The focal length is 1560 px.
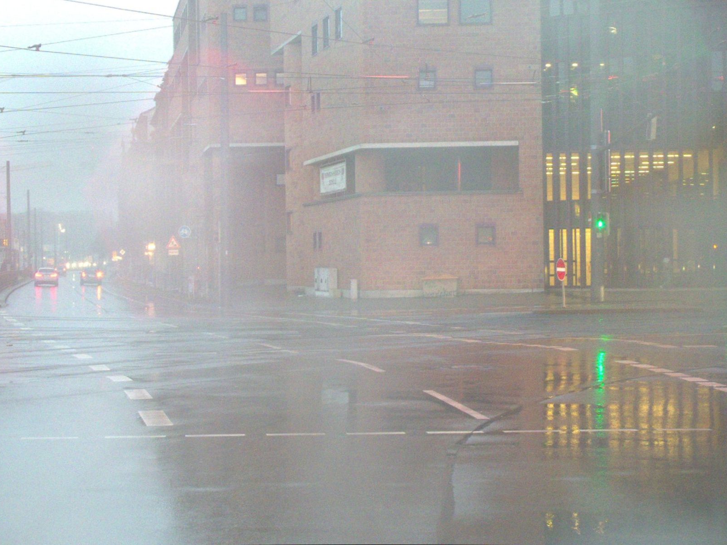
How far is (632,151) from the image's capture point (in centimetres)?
6425

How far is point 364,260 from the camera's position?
68.5 metres

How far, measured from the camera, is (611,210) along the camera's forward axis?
57915 millimetres

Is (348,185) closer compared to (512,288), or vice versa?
(512,288)

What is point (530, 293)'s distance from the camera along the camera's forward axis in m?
66.3

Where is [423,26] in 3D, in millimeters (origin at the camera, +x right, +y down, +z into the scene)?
(2532, -10384, 66123)

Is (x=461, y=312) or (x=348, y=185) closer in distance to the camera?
(x=461, y=312)

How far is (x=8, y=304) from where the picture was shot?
187ft

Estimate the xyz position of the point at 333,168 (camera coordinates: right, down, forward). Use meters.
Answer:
(-1.46, -5.08, 76.43)

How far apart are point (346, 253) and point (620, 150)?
18.0 m

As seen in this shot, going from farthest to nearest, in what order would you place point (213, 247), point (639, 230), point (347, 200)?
point (213, 247) → point (347, 200) → point (639, 230)

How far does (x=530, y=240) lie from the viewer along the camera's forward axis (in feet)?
216

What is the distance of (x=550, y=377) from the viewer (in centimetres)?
6600

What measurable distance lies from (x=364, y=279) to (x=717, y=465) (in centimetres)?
2727

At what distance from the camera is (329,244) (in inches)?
3001

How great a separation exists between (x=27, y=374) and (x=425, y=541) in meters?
50.2

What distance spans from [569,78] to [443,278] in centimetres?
1008

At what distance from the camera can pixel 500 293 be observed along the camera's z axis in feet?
217

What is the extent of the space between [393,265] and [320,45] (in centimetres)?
1539

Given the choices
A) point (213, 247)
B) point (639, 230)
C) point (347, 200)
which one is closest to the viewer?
point (639, 230)

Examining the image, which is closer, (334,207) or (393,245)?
(393,245)

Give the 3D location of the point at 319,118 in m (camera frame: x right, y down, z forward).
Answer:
(-2.20, -7.62, 77.28)

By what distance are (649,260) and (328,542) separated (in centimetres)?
5705
